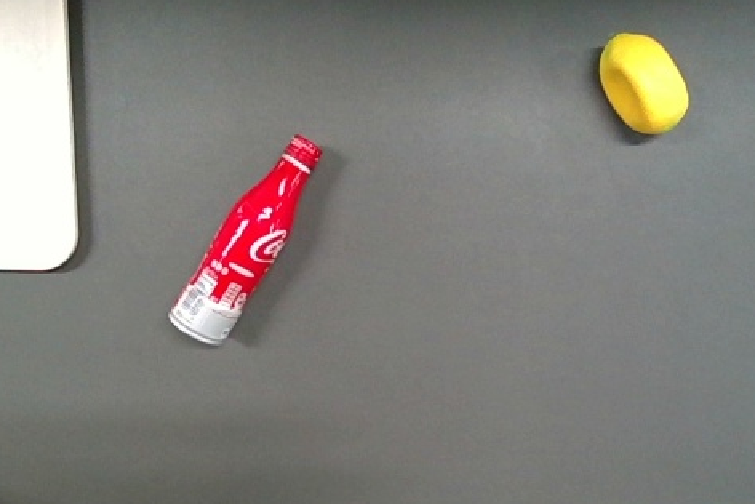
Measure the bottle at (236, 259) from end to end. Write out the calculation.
Real size ≈ 18.5 cm
Endpoints: (190, 334), (311, 142)
Size in pixels = √((311 - 190)² + (334 - 142)²) = 227 px
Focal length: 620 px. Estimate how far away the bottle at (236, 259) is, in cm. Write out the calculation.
Depth = focal length × real size / size in pixels = 620 × 18.5 / 227 = 50.5 cm
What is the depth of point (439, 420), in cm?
55.7
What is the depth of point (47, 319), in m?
0.56
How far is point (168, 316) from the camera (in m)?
0.56
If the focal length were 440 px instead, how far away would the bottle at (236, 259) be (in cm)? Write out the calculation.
Depth = focal length × real size / size in pixels = 440 × 18.5 / 227 = 35.9 cm
